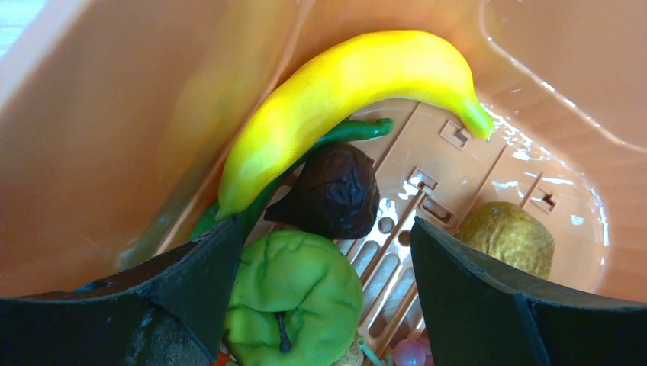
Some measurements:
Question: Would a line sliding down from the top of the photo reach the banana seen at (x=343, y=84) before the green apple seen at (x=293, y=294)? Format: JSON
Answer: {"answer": "yes"}

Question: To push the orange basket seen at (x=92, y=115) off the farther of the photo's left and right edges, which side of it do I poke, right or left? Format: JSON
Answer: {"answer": "left"}

